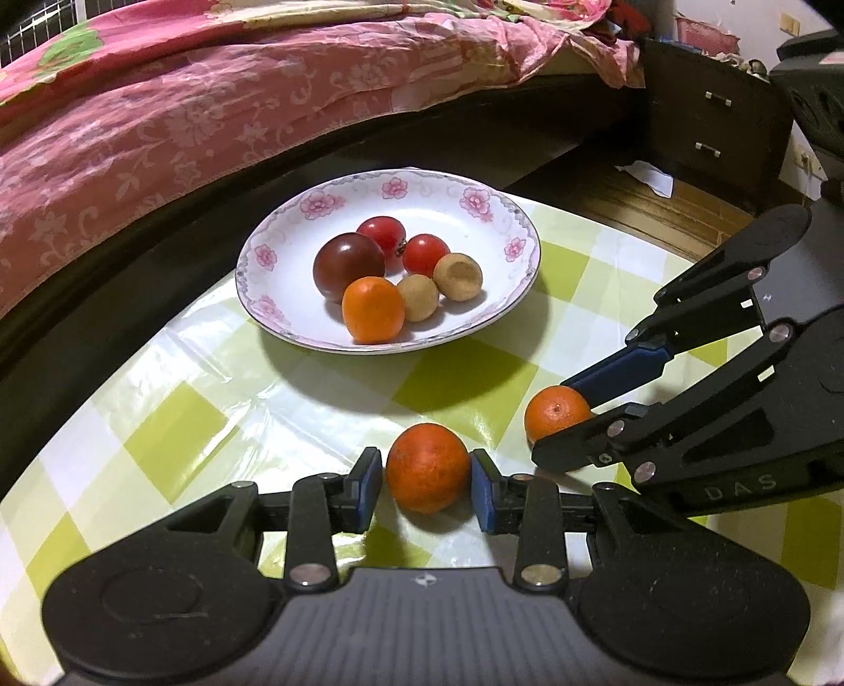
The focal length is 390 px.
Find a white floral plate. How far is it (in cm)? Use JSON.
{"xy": [475, 211], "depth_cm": 25.8}
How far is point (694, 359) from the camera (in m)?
0.194
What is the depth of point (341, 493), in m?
0.110
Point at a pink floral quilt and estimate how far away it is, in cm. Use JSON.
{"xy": [211, 106], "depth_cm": 19.3}
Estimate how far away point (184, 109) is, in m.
0.180
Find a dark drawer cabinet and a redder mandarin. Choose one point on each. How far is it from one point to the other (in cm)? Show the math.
Dark drawer cabinet: pixel (712, 132), depth ≈ 82.9 cm
Redder mandarin: pixel (428, 467), depth ≈ 13.7 cm
Gap across the image ≈ 120.4 cm
Depth gap = 82.9 − 13.7 = 69.2 cm
Total distance = √(gap across the image² + depth gap²) = √(120.4² + 69.2²) = 138.9 cm
